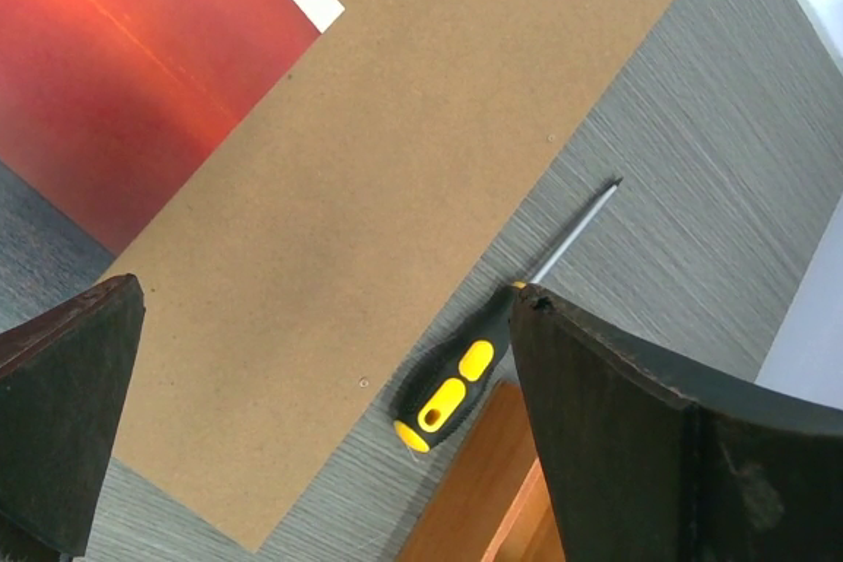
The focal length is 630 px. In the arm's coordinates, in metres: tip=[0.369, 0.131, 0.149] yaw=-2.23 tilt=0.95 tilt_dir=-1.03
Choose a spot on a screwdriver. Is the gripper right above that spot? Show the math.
Screwdriver: pixel (444, 387)
Where the gripper would land: (188, 258)
Gap right in the picture ≈ 0.118 m
Gap up in the picture ≈ -0.064 m
Picture right, in the arm's axes = (cos(yaw), sin(yaw)) = (cos(-2.23), sin(-2.23)) = (-0.612, -0.790)
Picture up, in the arm's axes = (-sin(yaw), cos(yaw)) = (0.790, -0.612)
Move = gap right × picture right + gap up × picture up = 0.118 × (-0.612, -0.790) + (-0.064) × (0.790, -0.612) = (-0.123, -0.054) m
Target = tip + move = (0.369, 0.131) + (-0.123, -0.054) = (0.246, 0.077) m
Distance to move = √((-0.123)² + (-0.054)²) = 0.134 m
Lined up (within 0.02 m)? 0.134 ≥ 0.02, so no
